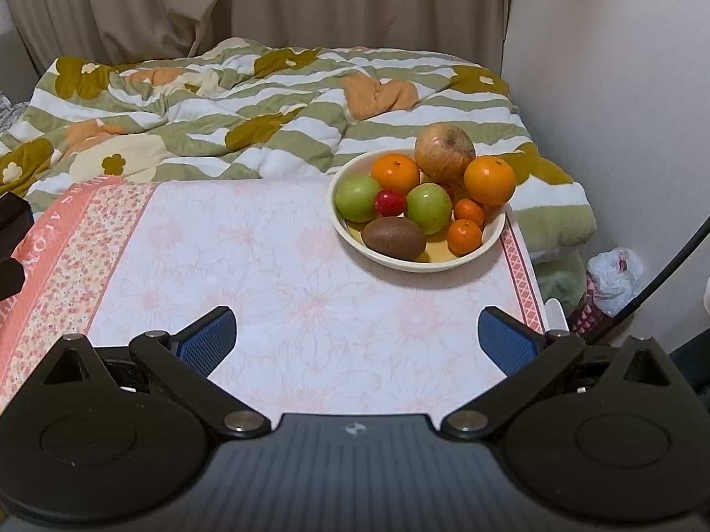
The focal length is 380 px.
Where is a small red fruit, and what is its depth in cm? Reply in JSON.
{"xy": [389, 202], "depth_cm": 38.5}
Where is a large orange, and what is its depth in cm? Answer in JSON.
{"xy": [489, 176], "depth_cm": 38.8}
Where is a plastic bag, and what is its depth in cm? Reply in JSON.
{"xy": [617, 273], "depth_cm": 68.7}
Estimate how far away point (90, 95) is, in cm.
95.7
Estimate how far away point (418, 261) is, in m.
0.392
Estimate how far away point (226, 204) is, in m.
0.463
